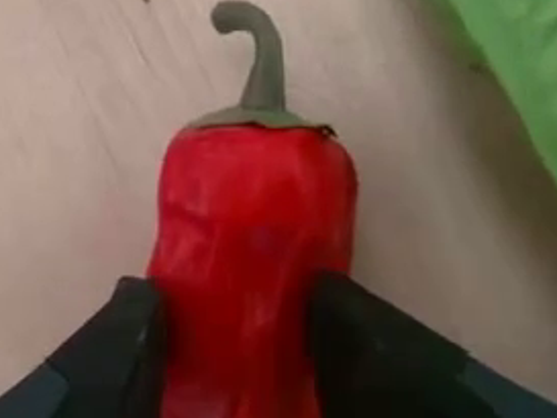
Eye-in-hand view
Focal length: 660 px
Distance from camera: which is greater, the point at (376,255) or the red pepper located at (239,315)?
Probably the point at (376,255).
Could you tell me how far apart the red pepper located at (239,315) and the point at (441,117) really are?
Just about 0.052 m.
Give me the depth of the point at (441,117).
Looks like 0.120 m.
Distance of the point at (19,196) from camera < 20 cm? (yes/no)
yes
